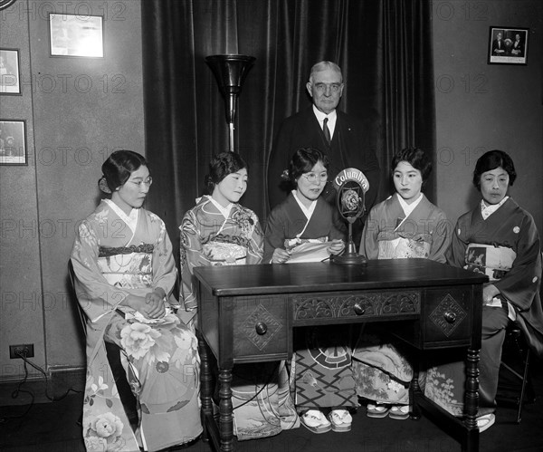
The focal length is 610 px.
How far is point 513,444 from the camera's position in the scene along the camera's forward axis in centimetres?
326

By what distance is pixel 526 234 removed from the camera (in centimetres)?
358

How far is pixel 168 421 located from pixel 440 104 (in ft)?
9.84

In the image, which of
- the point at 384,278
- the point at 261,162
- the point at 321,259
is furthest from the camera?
the point at 261,162

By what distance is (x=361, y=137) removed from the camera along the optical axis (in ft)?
13.9

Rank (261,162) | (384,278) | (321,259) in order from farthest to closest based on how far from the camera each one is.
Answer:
1. (261,162)
2. (321,259)
3. (384,278)

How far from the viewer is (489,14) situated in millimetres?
4605

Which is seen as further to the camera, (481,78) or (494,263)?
(481,78)

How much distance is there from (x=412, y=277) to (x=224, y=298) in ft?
2.95

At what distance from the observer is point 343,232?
150 inches

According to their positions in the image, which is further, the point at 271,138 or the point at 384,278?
the point at 271,138

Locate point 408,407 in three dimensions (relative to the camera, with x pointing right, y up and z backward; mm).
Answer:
(813, -1073, -3637)

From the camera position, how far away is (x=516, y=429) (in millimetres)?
3438

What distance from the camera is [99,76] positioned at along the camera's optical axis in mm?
3947

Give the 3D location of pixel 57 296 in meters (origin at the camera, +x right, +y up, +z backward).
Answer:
(-1.39, -0.46, -3.98)

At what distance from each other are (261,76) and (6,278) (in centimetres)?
213

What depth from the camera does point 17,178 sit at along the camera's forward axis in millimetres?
3857

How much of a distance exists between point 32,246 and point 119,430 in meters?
1.41

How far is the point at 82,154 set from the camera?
3.96 meters

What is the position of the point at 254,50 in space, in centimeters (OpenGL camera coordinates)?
(-11, 120, -419)

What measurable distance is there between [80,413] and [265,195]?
1.85 metres

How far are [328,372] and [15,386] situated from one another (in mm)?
2011

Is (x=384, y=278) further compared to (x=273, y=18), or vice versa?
(x=273, y=18)
